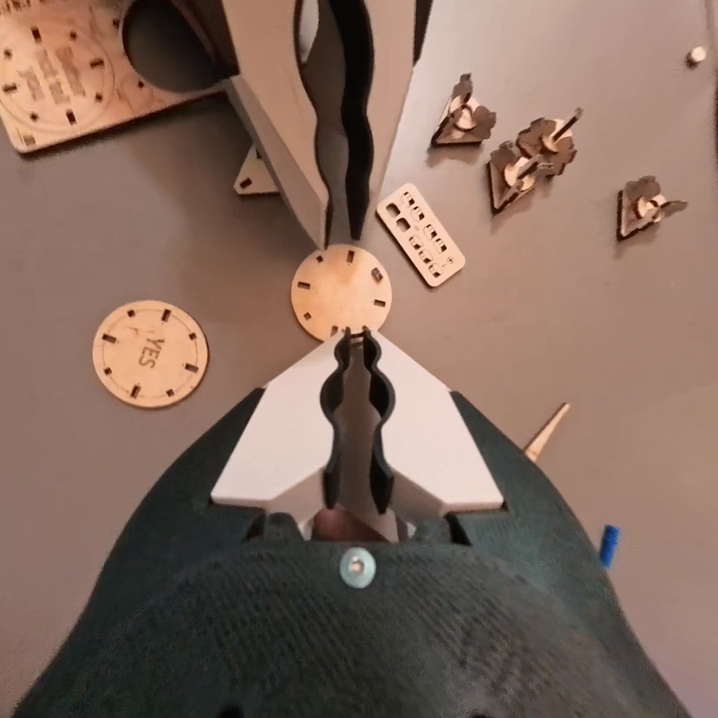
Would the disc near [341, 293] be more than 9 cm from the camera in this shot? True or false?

True

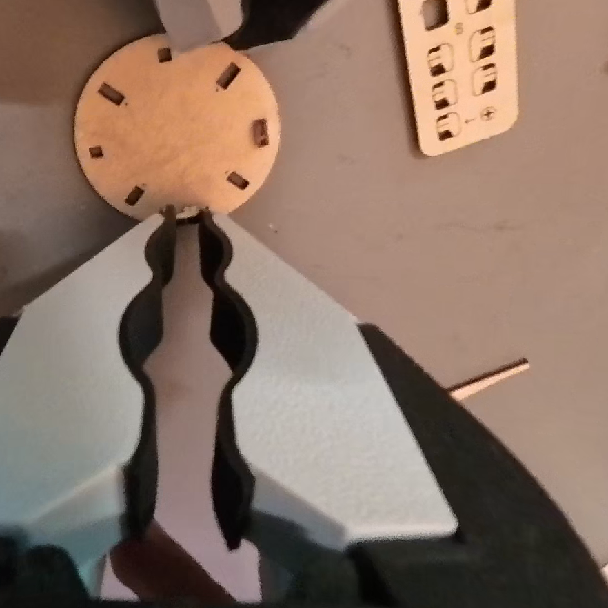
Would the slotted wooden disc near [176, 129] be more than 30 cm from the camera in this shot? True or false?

False

